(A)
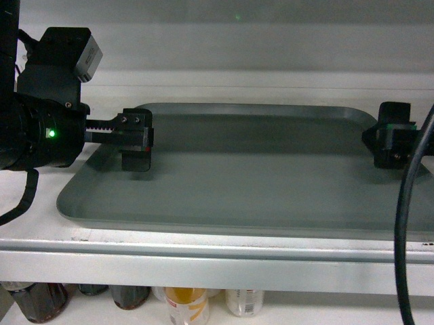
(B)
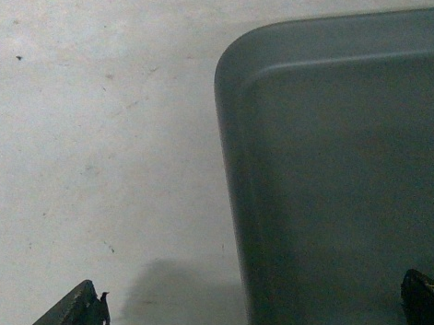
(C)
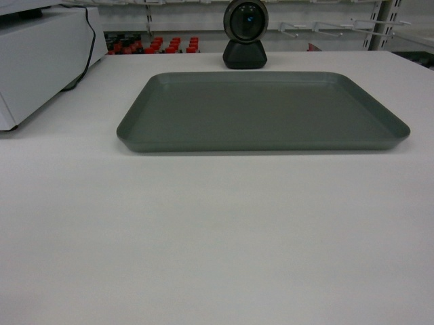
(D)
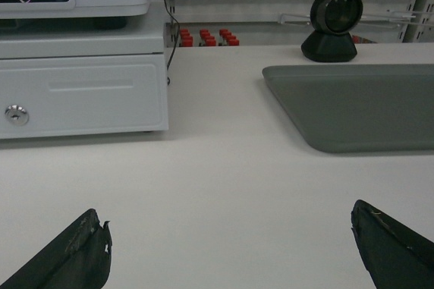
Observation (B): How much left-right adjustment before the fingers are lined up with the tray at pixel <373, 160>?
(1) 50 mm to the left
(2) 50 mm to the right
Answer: 2
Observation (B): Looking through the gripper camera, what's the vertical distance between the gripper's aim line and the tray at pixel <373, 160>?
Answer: 14 mm up
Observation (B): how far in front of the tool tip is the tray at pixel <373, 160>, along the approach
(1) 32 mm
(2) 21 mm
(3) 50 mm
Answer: 3
